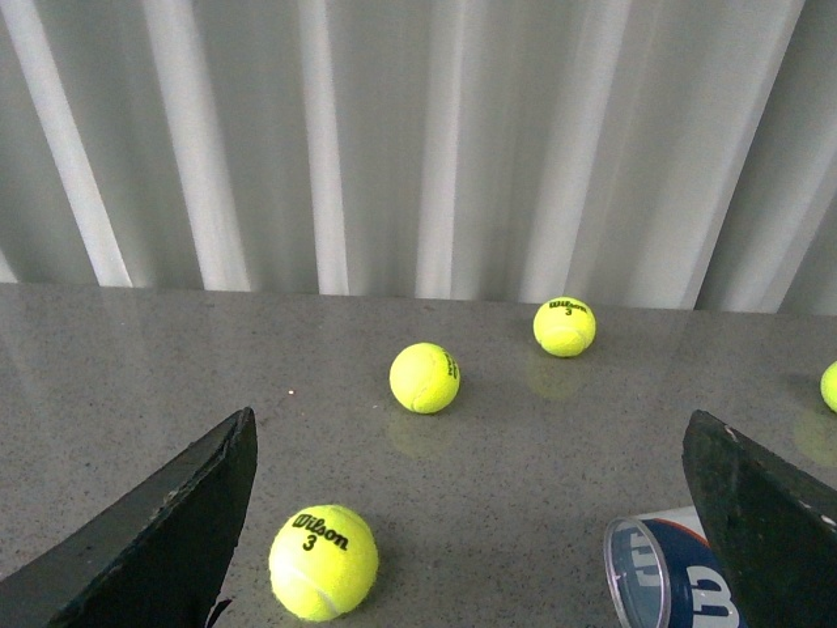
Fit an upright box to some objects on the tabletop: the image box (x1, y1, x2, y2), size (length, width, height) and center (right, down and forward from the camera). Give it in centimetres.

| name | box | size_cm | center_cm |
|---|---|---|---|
| yellow tennis ball | [268, 505, 379, 621] | [6.4, 5.0, 6.4] | [-5.8, 16.4, 32.1] |

